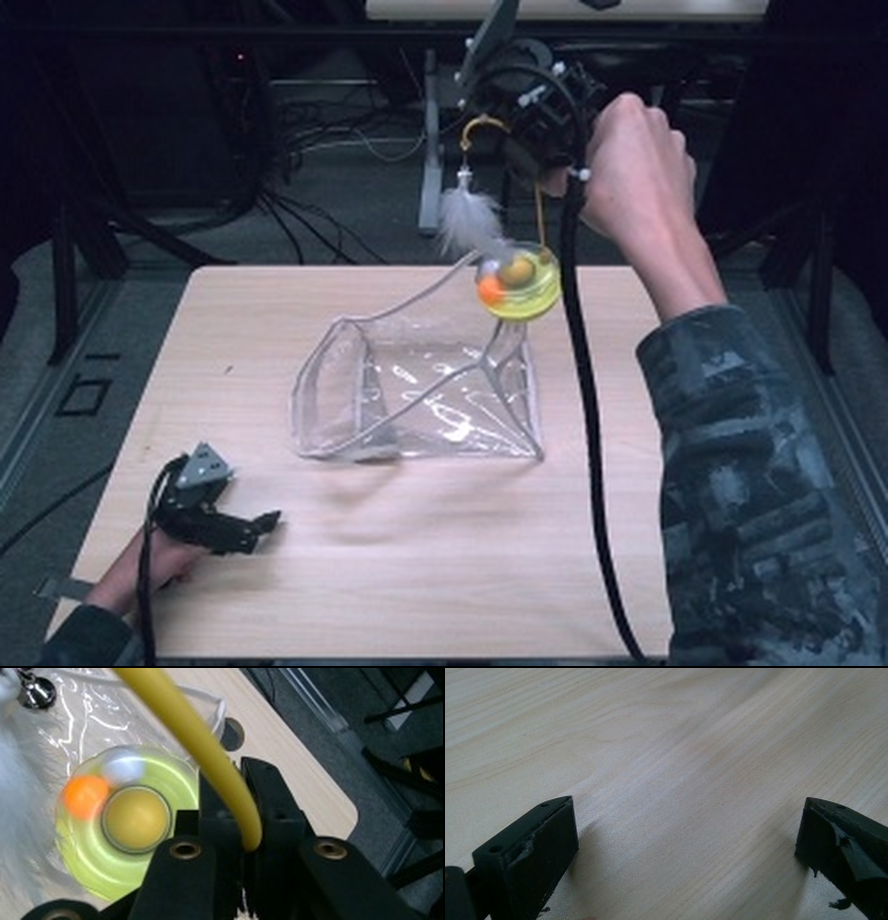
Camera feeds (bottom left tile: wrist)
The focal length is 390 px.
Given pixel (326, 814) and pixel (80, 759), return the one farther from the camera.
A: pixel (326, 814)
B: pixel (80, 759)
Answer: A
Pixel (364, 761) and pixel (77, 758): which one is nearer to the camera?
A: pixel (77, 758)
B: pixel (364, 761)
Answer: A
Which is at a greater distance from the camera, pixel (193, 894) or pixel (301, 710)?
A: pixel (301, 710)
B: pixel (193, 894)
Answer: A
How far from the camera would you say pixel (213, 810) is?
A: 8.8 centimetres
B: 16.7 centimetres
Answer: A
